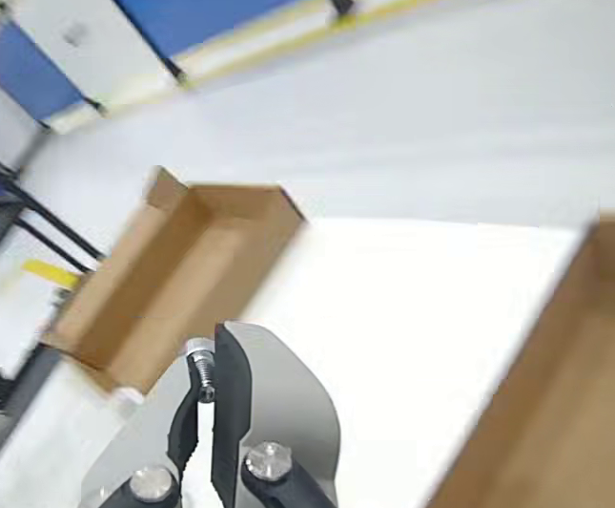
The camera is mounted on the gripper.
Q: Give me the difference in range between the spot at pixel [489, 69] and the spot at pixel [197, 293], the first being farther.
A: It's 1.02 m farther away.
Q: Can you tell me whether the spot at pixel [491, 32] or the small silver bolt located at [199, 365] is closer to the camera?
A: the small silver bolt located at [199, 365]
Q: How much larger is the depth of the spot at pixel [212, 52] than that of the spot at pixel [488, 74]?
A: Around 1.40 m, I think.
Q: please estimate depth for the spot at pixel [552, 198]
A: About 1.23 m from the camera.
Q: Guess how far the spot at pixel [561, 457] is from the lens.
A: Approximately 0.30 m.
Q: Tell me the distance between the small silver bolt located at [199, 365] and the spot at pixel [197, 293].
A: approx 0.53 m
